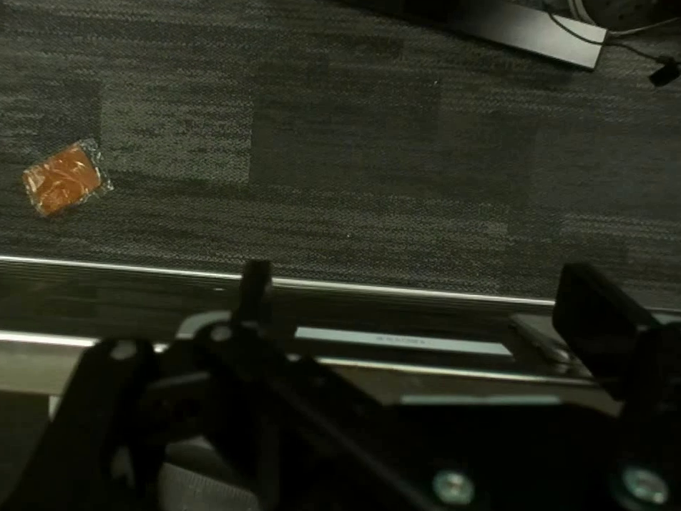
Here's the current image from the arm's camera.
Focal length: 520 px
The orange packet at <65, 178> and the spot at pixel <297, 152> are 45.7 cm apart.
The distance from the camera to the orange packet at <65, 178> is 100.8 cm.
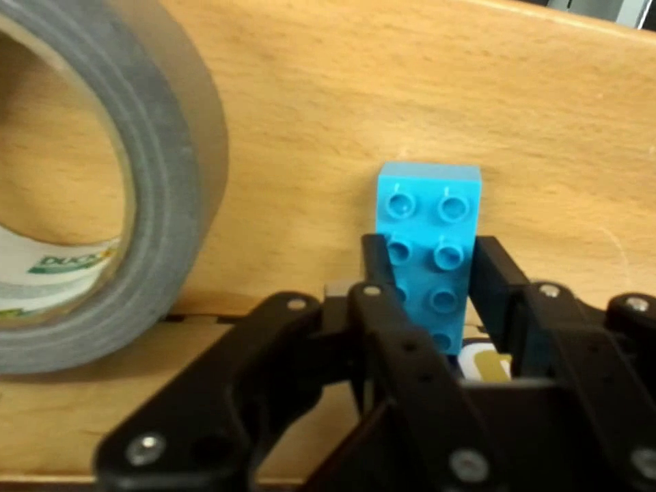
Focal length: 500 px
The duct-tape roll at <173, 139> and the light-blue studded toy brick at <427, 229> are 8.1 cm apart.
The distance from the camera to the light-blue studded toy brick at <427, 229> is 16.2 cm.
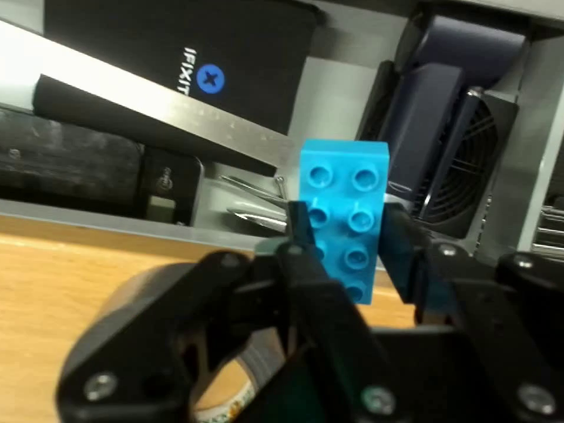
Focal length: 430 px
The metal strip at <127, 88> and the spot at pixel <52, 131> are 7.3 cm apart.
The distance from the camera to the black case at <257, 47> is 34.0 cm.
